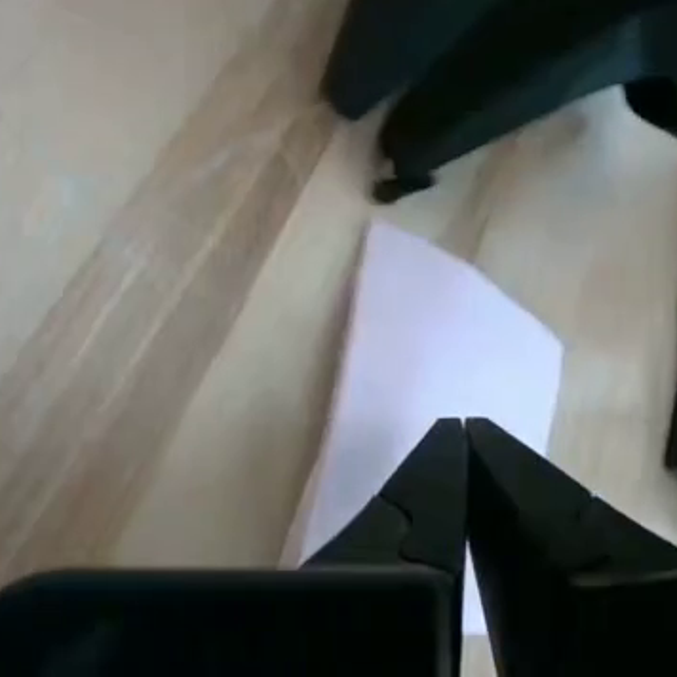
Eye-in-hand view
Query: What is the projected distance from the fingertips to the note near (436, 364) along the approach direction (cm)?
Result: Around 3.7 centimeters
